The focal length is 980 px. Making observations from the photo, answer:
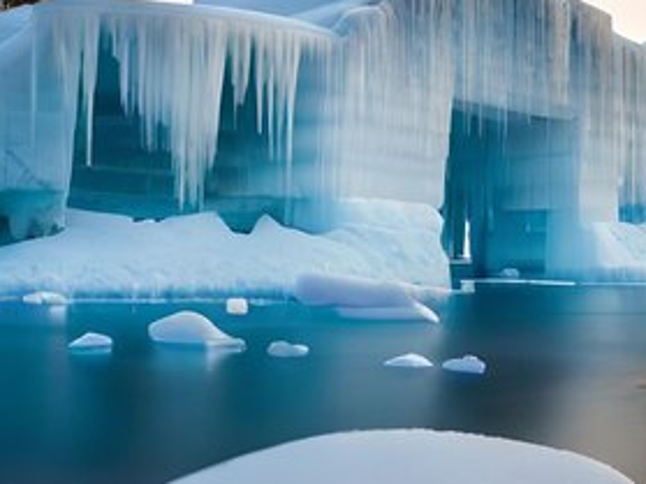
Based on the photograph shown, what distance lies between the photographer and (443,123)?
18.4 m

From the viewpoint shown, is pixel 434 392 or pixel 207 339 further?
pixel 207 339

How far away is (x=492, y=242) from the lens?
2513 cm

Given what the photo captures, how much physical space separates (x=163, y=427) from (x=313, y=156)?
38.0 ft

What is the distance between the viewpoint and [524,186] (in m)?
23.5

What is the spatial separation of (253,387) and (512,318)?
6.78m

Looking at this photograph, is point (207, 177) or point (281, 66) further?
point (207, 177)

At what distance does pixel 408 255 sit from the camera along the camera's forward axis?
16102 mm

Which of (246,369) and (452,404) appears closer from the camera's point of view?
(452,404)

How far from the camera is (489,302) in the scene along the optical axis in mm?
15529

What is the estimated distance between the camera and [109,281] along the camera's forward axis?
1406 centimetres

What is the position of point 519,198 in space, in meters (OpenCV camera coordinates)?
(4.77, -1.07, 23.57)

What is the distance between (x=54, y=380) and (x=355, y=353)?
9.21 feet

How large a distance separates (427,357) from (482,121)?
14764 millimetres

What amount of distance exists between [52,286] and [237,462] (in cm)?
1141

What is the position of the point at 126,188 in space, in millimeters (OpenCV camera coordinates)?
(-3578, -983, 18259)

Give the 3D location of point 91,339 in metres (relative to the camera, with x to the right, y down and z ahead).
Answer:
(-2.00, 0.84, 8.74)

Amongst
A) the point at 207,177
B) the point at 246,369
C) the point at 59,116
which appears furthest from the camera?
the point at 207,177

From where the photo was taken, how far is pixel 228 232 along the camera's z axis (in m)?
15.2

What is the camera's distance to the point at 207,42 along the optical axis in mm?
14993

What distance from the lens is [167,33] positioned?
582 inches

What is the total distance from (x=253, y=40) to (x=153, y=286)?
4.08 meters

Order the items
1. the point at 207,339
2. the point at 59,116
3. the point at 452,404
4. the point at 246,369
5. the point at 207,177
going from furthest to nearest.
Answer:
the point at 207,177 > the point at 59,116 > the point at 207,339 > the point at 246,369 > the point at 452,404
